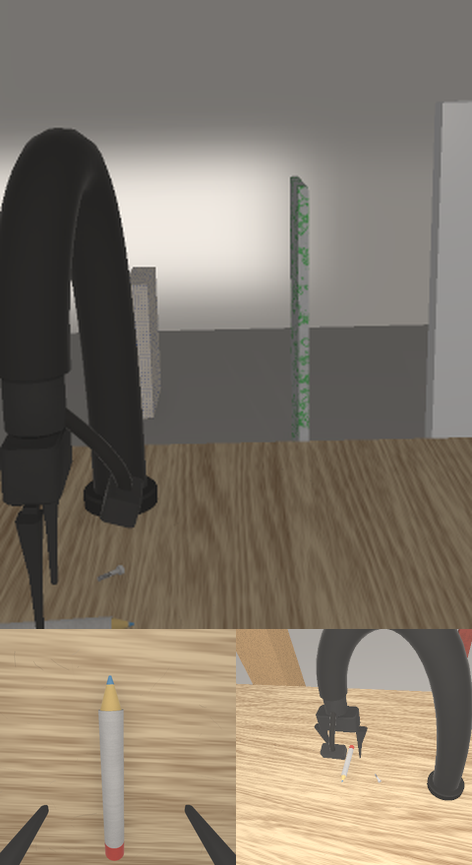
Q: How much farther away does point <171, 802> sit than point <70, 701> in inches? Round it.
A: 1 in.
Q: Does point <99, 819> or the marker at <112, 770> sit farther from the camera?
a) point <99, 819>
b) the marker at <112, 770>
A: a
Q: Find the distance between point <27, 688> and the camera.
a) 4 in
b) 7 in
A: a
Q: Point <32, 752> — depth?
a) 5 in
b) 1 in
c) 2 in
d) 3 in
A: a
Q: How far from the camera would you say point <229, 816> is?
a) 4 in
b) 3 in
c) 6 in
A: c
